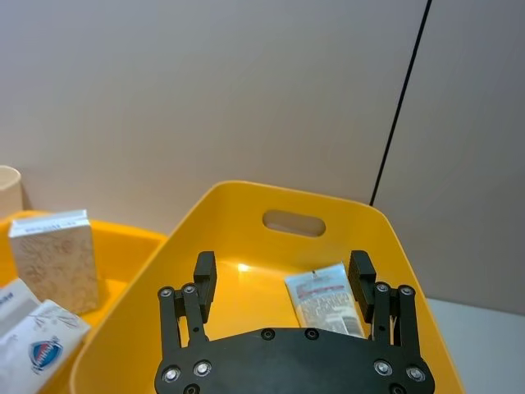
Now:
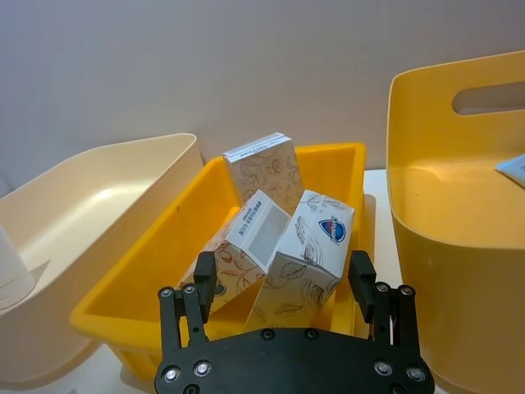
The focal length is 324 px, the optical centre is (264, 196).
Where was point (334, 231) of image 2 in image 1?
[44, 356]
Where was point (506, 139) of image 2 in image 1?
[297, 257]
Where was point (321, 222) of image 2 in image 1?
[34, 345]
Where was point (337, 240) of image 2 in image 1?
[41, 367]
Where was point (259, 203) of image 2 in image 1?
[11, 294]
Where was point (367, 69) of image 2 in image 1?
[200, 168]
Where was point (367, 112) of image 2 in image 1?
[195, 203]
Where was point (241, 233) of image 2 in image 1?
out of view
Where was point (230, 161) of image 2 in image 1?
[11, 235]
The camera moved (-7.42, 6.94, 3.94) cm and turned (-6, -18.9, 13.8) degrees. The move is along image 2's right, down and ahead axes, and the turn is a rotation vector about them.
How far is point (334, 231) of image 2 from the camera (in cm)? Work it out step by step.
Match in image 1: (44, 356)
Lens distortion: small
Without the rotation = (44, 356) rotated by (6, 18.9, -13.8) degrees = (212, 327)
Disparity in x = 212 - 334 = -122 px
Pixels from centre = 212 - 264 = -52 px
Depth = (focal length * move right - pixels from centre * move ahead) / disparity = (324 * (-7.42) - (-52) * 3.94) / (-122) = (-2404.08 - (-204.88)) / (-122) = -2199.2 / (-122) = 18.0 cm
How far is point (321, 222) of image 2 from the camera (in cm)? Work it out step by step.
Match in image 1: (34, 345)
Lens distortion: small
Without the rotation = (34, 345) rotated by (6, 18.9, -13.8) degrees = (203, 319)
Disparity in x = 203 - 321 = -118 px
Pixels from centre = 203 - 264 = -61 px
Depth = (focal length * move right - pixels from centre * move ahead) / disparity = (324 * (-7.42) - (-61) * 3.94) / (-118) = (-2404.08 - (-240.34)) / (-118) = -2163.74 / (-118) = 18.3 cm
